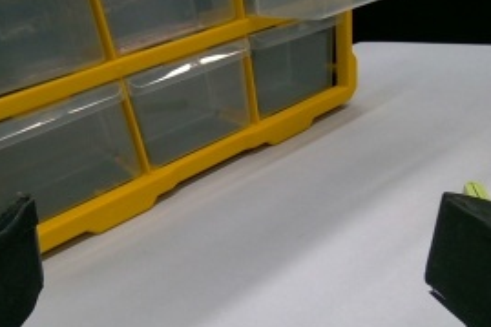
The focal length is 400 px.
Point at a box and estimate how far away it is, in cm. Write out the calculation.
Pixel: (53, 154)
Edges: (37, 112), (70, 205)
Size in pixels = √((70 − 37)² + (205 − 112)²) = 99 px
Actual size ≈ 7.5 cm
Depth = focal length × actual size ÷ size in pixels = 400 × 7.5 ÷ 99 = 30.3 cm
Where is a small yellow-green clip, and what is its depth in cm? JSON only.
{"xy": [473, 185], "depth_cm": 26.0}
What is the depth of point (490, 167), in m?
0.297
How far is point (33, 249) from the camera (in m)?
0.086
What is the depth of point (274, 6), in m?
0.319
